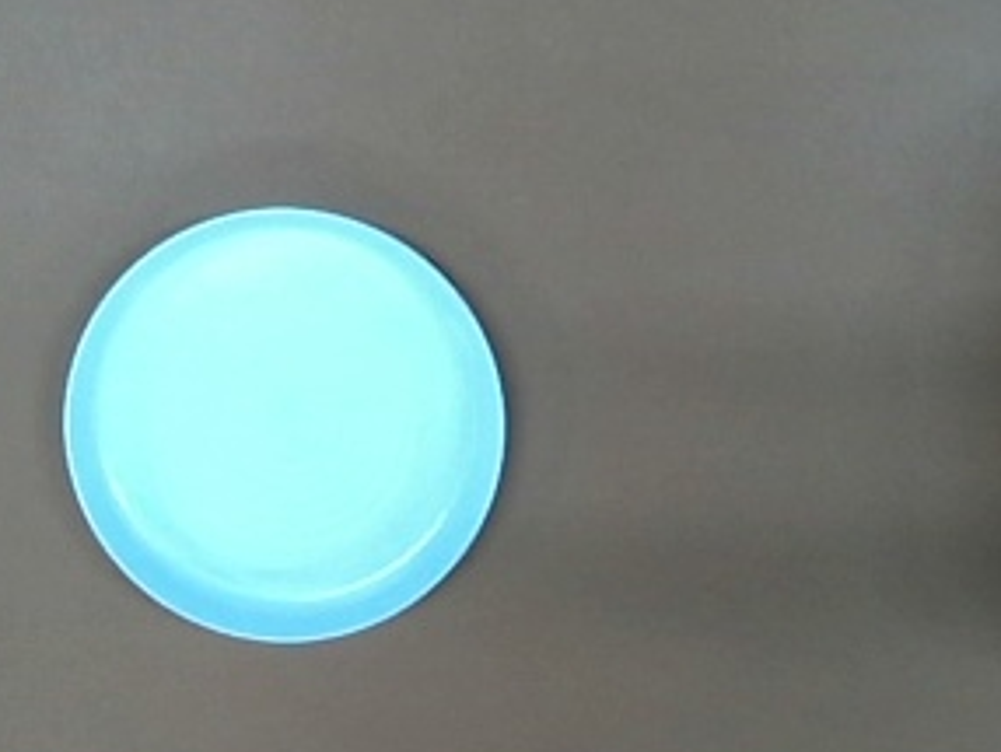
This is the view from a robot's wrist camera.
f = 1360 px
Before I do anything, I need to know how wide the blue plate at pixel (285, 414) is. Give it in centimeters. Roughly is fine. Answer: It measures about 19 cm.
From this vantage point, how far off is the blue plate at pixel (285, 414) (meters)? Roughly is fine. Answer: 0.59 m or so.
